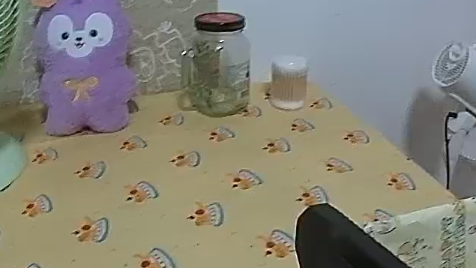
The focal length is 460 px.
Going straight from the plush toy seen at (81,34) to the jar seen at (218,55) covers 0.193 meters.
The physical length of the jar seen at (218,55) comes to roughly 0.151 meters.
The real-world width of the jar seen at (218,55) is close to 0.096 meters.
